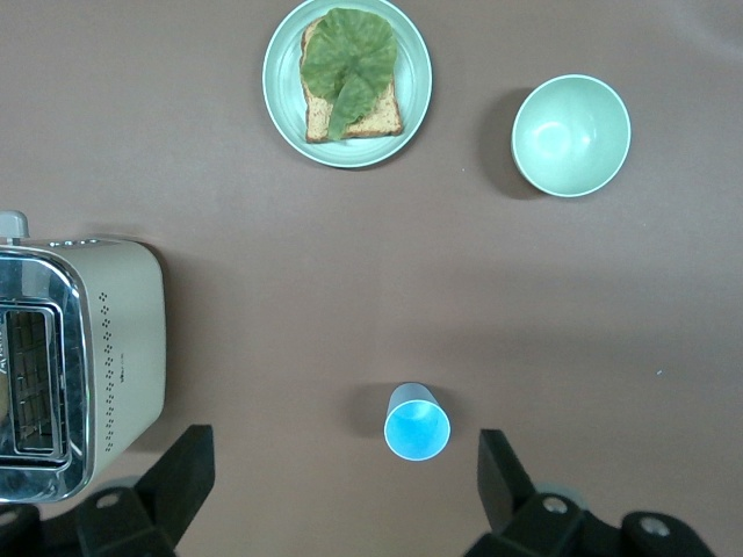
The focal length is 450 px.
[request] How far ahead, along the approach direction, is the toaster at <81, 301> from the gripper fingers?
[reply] 24.8 cm.
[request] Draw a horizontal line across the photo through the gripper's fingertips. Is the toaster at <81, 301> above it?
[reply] Yes.
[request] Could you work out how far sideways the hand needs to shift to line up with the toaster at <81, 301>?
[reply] 25.9 cm to the left.
